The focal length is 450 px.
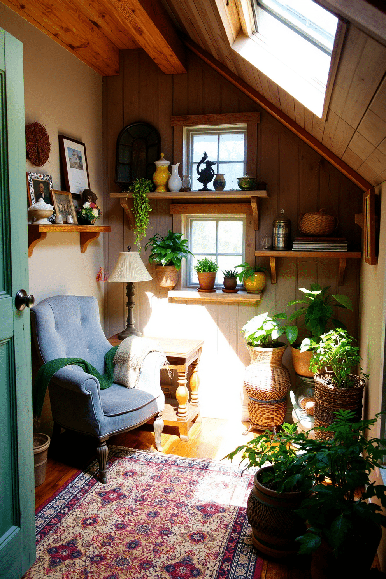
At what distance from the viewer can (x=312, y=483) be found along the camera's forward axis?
1.71 meters

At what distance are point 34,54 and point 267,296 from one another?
2.27m

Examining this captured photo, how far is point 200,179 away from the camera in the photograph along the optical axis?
11.2ft

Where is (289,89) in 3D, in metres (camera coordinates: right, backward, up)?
(0.47, -2.18, 0.97)

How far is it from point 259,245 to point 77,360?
1.61 m

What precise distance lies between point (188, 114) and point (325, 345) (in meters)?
2.03

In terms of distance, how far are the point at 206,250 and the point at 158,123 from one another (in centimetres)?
108

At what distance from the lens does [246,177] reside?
3209 millimetres

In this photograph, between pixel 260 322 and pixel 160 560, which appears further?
pixel 260 322

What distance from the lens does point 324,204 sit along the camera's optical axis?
3.27 meters

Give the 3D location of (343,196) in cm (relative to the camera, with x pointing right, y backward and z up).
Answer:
(107, -323, 67)

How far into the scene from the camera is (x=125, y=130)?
11.8 ft

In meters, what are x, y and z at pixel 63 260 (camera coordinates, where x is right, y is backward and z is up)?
(-0.91, -3.18, 0.21)

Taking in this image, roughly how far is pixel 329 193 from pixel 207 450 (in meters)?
2.00

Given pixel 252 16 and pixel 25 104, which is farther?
pixel 25 104

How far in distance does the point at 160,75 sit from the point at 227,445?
9.29ft

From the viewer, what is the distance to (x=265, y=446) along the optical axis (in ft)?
6.54

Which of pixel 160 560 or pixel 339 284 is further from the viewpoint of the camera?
pixel 339 284

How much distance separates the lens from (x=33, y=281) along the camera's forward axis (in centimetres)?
286

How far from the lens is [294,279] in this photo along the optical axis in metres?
3.39

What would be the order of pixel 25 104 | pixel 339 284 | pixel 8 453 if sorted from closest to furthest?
pixel 8 453, pixel 25 104, pixel 339 284

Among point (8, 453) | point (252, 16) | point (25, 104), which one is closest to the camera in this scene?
point (8, 453)

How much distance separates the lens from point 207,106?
136 inches
